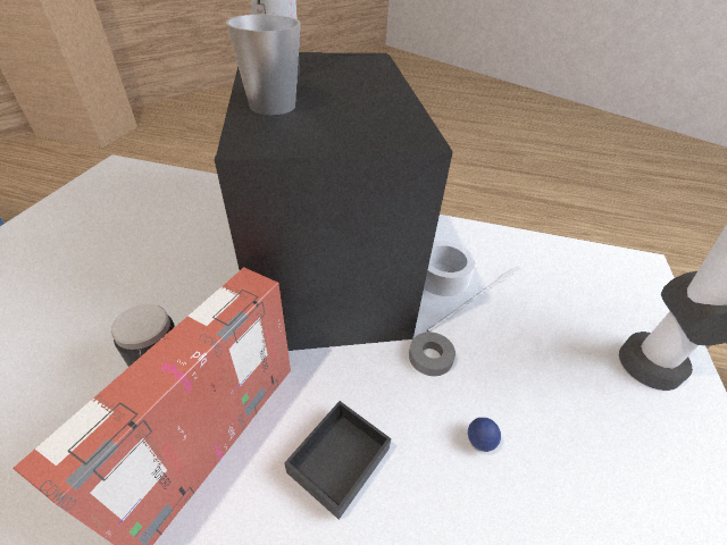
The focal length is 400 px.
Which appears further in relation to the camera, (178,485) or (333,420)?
(333,420)

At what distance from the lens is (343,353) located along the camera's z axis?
64.1cm

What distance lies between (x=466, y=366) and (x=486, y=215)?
1.586 m

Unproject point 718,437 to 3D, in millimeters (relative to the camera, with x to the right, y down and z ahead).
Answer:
(501, 233, 567)

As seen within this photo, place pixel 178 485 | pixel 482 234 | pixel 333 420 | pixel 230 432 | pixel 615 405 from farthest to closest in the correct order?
pixel 482 234 → pixel 615 405 → pixel 333 420 → pixel 230 432 → pixel 178 485

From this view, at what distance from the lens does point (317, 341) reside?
24.96 inches

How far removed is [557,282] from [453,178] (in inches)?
65.20

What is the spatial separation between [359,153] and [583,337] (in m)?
0.518

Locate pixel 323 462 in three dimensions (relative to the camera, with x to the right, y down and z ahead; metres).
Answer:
(-0.052, 0.244, 0.514)

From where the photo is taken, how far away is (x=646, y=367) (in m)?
0.608

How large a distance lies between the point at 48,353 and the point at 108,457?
1.288ft

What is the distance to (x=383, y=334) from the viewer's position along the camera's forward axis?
647 millimetres

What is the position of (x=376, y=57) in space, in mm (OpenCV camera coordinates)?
(22, -370, 691)

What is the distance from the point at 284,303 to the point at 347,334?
0.399ft

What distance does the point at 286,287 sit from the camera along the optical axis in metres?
0.544

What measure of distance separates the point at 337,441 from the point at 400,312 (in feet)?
0.667

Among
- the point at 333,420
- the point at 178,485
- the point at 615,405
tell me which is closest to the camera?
the point at 178,485

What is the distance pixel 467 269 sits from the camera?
72.9 cm

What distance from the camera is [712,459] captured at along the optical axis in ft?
1.785

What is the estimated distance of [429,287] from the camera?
74.3 cm

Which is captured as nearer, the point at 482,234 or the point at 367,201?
the point at 367,201

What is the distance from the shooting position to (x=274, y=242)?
488 mm

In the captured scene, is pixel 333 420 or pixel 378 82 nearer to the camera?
pixel 333 420
